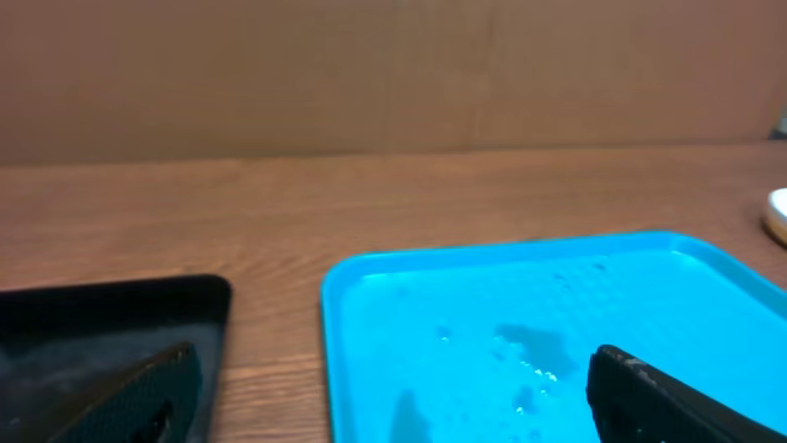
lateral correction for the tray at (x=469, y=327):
Right
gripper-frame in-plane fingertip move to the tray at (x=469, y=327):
Right by 59 millimetres / down by 142 millimetres
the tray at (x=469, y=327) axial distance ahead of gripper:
177 millimetres
